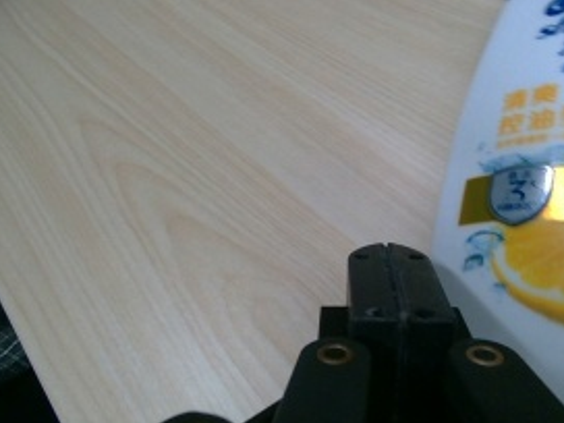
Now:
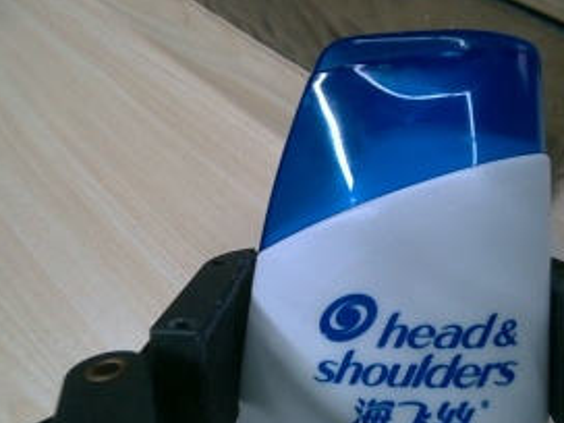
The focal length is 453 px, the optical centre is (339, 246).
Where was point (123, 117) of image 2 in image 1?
out of view
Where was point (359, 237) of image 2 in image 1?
out of view
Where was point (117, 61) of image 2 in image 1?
out of view
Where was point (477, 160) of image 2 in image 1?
out of view
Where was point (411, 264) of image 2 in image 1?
out of view
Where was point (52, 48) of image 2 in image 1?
out of view
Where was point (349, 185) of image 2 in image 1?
out of view
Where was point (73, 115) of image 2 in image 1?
out of view
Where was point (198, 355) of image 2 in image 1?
on the gripper
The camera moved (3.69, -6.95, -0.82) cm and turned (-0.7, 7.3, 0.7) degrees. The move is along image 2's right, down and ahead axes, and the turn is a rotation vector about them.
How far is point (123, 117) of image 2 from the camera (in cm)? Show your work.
Match in image 1: out of view, so can't triangulate
Depth ≈ 21.6 cm
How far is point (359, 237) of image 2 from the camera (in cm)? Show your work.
Match in image 1: out of view, so can't triangulate
Depth ≈ 7.5 cm
